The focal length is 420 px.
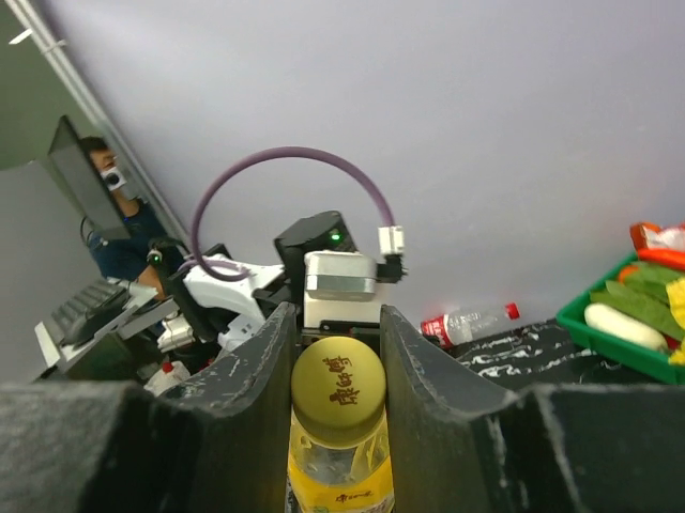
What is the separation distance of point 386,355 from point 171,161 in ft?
2.637

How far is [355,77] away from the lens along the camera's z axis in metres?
0.697

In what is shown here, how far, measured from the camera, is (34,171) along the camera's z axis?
2324mm

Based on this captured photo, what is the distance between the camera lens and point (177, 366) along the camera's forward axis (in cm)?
94.5

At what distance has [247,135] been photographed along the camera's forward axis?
767 millimetres

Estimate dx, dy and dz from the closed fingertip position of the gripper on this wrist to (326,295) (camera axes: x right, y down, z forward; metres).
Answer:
(-0.010, 0.002, 0.109)

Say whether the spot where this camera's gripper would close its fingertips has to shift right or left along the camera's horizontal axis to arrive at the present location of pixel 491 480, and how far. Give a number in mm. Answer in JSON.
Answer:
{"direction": "right", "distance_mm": 18}

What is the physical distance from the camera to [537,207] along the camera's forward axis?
744 mm

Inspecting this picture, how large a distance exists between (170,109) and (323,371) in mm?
784

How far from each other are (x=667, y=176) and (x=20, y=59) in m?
2.788

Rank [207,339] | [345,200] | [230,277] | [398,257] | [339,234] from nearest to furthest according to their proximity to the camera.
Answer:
[398,257], [339,234], [230,277], [207,339], [345,200]

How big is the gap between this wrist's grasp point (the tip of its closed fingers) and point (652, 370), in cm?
61.8

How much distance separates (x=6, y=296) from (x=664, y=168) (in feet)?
8.381

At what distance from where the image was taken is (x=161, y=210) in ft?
2.726

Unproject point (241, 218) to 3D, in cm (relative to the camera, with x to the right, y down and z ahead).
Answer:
(-21.2, -8.6, 84.3)

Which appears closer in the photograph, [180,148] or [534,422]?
[534,422]

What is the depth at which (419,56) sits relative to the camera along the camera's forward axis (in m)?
0.669

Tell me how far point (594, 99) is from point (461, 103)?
20.4cm

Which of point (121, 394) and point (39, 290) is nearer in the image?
point (121, 394)

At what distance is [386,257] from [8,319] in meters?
2.391

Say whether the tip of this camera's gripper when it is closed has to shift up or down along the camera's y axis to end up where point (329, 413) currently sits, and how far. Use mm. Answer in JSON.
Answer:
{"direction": "down", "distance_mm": 22}

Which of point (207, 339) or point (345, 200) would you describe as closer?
point (207, 339)

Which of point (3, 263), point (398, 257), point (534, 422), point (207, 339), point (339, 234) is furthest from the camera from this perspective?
point (3, 263)

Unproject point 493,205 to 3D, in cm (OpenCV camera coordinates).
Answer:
(26.5, -10.0, 75.4)

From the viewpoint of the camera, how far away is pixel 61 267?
229.8 cm

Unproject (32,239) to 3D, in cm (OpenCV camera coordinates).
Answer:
(-166.8, -11.2, 220.0)

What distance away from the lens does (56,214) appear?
7.763 ft
